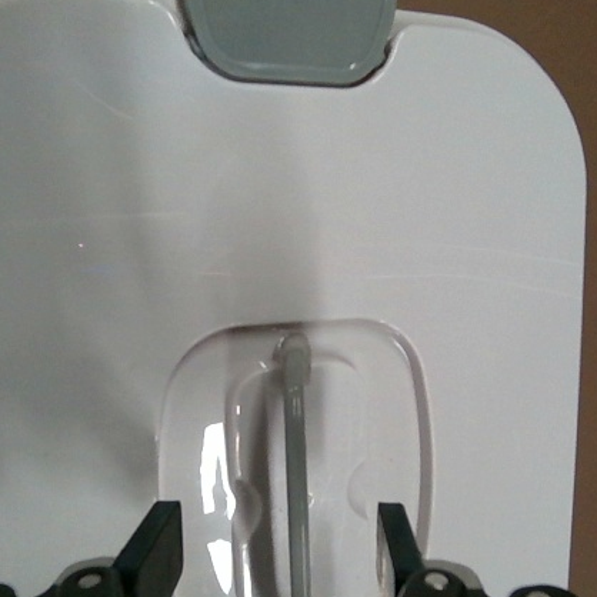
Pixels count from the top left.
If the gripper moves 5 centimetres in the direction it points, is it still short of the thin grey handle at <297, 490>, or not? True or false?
False.
